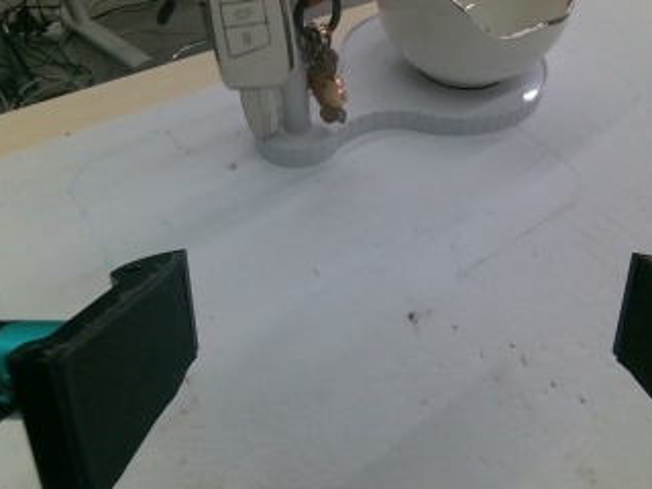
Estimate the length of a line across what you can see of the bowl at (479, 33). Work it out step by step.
Physical span ≈ 10.6 cm
Opposite edges: (394, 43), (553, 43)
Apparent span = 553 - 394 = 159 px
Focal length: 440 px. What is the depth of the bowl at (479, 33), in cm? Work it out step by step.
Depth = focal length · physical span / apparent span = 440 · 10.6 / 159 = 29.3 cm
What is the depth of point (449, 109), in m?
0.316
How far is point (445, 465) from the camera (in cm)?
18.8
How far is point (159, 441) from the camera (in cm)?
19.0
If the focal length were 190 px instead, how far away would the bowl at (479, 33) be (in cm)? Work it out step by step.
Depth = focal length · physical span / apparent span = 190 · 10.6 / 159 = 12.7 cm
